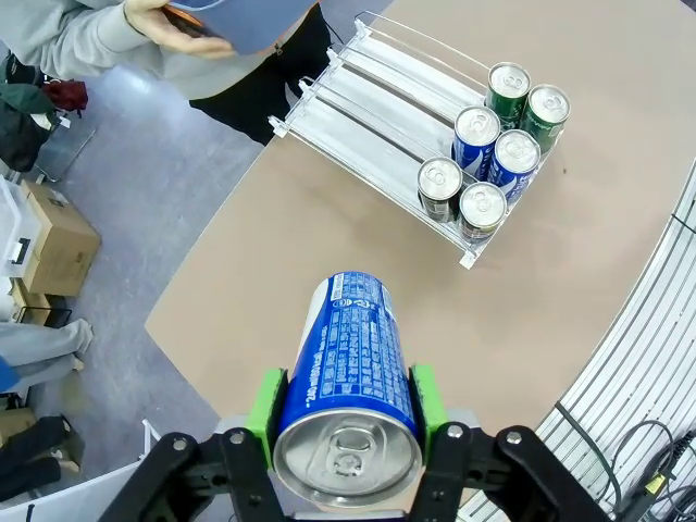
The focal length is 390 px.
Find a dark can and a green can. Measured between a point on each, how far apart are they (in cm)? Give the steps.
Dark can: pixel (440, 178), depth: about 42.1 cm
Green can: pixel (508, 81), depth: about 39.7 cm
Gap in the image plane: about 14.5 cm
Depth gap = 42.1 - 39.7 = 2.4 cm
Total distance = sqrt(gap in the image plane^2 + depth gap^2) = sqrt(14.5^2 + 2.4^2) = 14.7 cm
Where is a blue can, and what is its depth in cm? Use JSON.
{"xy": [476, 125], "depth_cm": 40.1}
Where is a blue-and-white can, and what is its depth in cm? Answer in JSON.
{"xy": [518, 152], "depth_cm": 38.7}
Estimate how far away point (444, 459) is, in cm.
9.0
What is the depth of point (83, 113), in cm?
202.3
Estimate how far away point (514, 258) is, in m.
0.510
